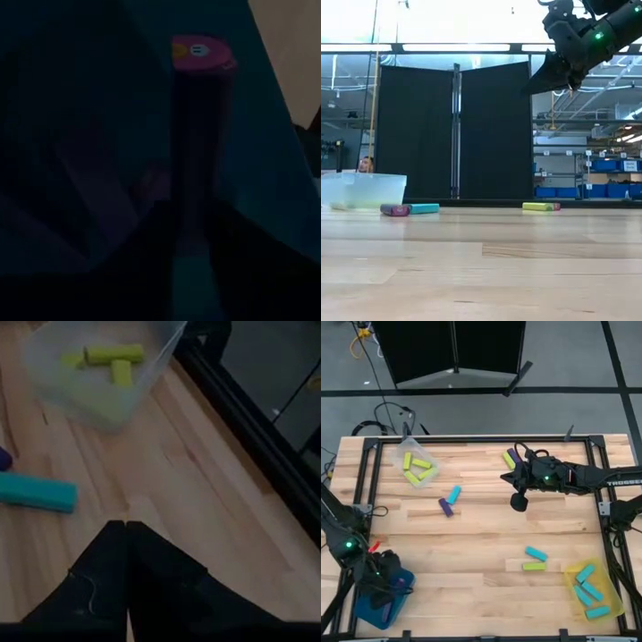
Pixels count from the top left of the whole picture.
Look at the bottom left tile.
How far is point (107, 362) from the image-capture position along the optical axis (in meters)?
0.494

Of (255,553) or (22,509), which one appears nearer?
(22,509)

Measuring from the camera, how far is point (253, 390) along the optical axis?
6.839ft

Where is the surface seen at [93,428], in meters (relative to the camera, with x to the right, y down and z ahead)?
(-0.071, -0.056, 0.421)

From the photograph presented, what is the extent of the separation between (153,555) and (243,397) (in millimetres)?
447

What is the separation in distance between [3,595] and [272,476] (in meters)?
0.286

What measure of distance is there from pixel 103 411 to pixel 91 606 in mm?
363

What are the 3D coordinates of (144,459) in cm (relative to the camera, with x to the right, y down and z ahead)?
(-1.7, -2.2, 41.1)

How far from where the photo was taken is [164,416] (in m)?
0.464

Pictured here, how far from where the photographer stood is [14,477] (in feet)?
1.093

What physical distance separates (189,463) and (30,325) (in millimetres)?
299

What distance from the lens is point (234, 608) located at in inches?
2.54

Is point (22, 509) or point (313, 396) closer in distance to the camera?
point (22, 509)

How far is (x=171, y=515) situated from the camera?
37.4cm

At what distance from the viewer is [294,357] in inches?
94.29

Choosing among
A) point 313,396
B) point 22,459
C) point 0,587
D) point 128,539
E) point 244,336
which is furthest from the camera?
point 244,336

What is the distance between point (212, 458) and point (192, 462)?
2.4 centimetres

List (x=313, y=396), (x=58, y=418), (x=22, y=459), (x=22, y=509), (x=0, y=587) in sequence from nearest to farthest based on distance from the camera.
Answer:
(x=0, y=587), (x=22, y=509), (x=22, y=459), (x=58, y=418), (x=313, y=396)

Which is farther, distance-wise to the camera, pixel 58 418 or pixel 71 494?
pixel 58 418

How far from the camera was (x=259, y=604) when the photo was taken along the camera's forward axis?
0.341m

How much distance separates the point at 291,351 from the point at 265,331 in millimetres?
222

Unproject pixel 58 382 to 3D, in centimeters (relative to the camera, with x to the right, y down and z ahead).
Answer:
(-10.5, -10.3, 40.4)

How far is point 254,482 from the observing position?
431 millimetres
